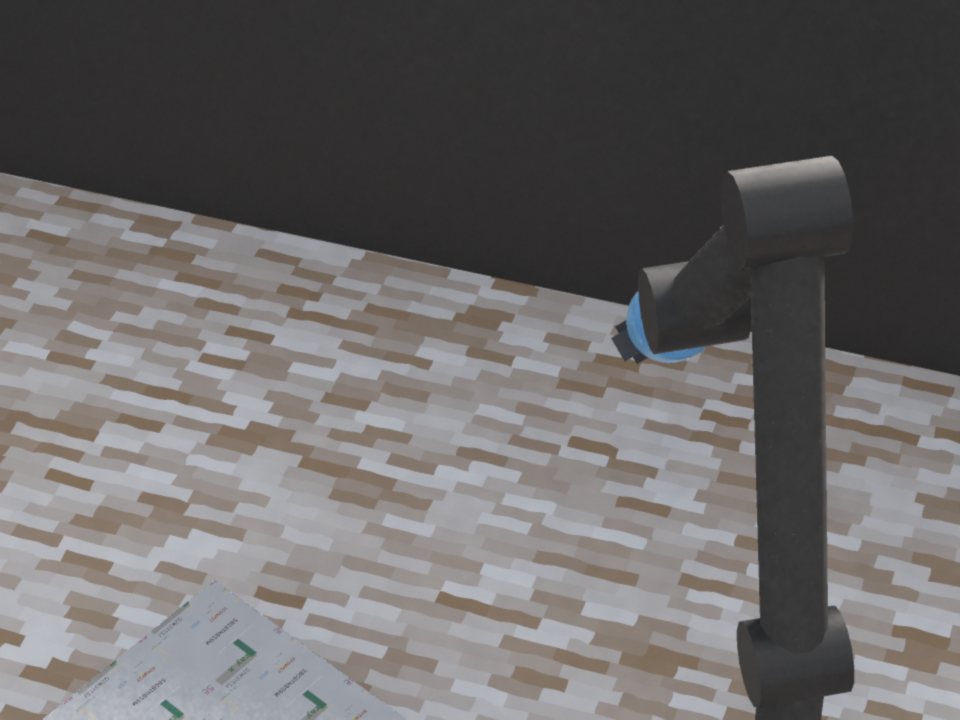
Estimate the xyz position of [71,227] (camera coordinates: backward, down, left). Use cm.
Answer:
(-200.4, -12.0, 36.9)

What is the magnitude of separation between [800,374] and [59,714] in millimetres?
588

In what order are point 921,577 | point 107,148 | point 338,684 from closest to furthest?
1. point 338,684
2. point 921,577
3. point 107,148

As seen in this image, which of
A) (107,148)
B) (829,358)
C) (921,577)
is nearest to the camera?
(921,577)

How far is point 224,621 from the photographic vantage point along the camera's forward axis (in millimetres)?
1602

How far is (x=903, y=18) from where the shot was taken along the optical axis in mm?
1613

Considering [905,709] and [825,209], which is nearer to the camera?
[825,209]

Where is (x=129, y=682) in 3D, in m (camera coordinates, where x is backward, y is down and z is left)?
(-1.566, 0.228, 0.247)

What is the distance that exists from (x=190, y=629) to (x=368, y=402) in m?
0.308

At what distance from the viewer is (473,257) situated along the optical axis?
6.332 ft

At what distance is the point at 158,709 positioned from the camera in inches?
60.96

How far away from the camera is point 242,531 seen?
1.738 m

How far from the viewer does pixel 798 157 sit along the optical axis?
1734mm

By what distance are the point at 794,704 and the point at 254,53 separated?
746 mm

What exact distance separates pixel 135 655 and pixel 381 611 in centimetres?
19.6

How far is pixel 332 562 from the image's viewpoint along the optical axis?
1712mm

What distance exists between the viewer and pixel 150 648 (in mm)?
1587

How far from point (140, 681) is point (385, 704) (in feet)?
0.576

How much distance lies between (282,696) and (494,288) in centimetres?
50.2

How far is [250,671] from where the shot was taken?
61.78 inches

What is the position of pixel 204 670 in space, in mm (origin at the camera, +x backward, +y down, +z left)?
(-1571, 220, 195)

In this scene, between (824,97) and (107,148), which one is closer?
(824,97)

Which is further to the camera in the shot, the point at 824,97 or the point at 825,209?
the point at 824,97
